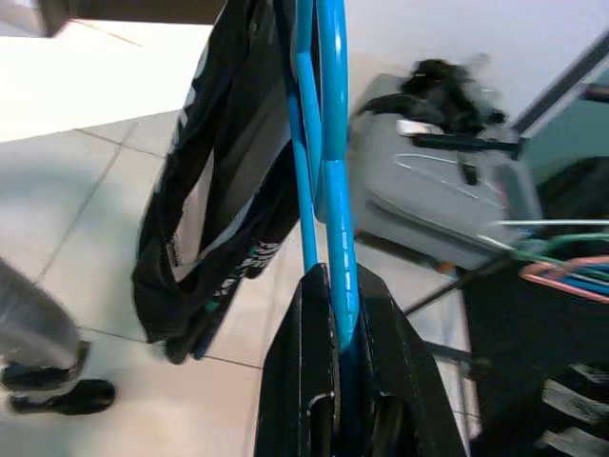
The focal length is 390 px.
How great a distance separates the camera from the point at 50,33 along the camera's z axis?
1209 millimetres

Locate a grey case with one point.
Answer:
(439,205)

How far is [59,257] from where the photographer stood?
86.2 centimetres

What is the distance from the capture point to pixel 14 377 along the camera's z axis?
52.1cm

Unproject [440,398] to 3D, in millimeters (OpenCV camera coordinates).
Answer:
(24, 31, 65)

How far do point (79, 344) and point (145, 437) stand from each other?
341 millimetres

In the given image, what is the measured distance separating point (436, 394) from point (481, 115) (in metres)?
1.075

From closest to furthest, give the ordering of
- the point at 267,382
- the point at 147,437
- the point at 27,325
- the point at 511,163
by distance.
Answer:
the point at 267,382 < the point at 27,325 < the point at 147,437 < the point at 511,163

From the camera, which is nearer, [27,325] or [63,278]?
[27,325]

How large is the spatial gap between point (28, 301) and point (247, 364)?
1.769 feet

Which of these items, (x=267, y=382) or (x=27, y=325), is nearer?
(x=267, y=382)

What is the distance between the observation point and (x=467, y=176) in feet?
3.174

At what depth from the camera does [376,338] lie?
0.071 meters

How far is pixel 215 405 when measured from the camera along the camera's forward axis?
823 mm

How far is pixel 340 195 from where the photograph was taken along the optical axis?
8.2 centimetres

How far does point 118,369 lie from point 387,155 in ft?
2.539

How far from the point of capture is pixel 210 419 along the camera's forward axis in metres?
0.809

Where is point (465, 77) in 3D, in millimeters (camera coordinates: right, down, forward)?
(416, -362, 959)
